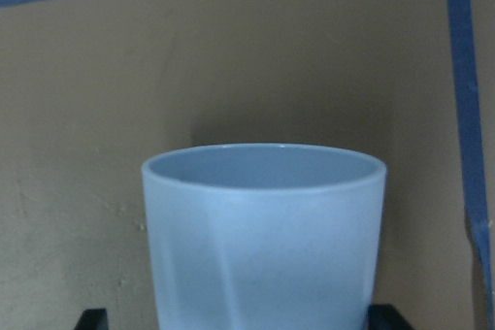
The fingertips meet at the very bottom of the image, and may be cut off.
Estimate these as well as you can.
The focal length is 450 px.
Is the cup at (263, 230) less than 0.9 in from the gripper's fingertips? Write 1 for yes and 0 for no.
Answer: 0
